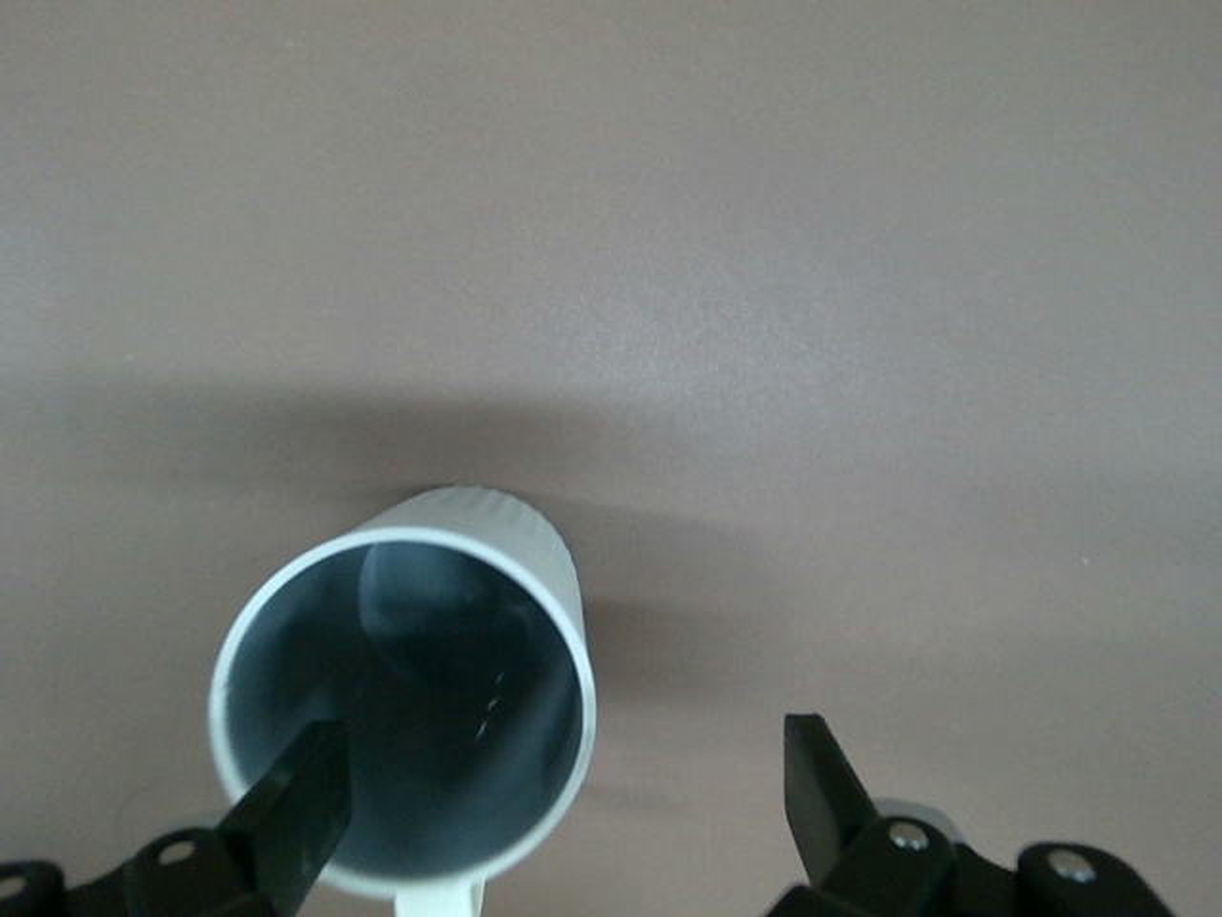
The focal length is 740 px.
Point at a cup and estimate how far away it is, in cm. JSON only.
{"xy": [426, 629], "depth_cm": 24.7}
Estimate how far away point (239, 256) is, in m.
0.233
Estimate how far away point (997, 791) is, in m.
0.265
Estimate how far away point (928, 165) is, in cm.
24.0
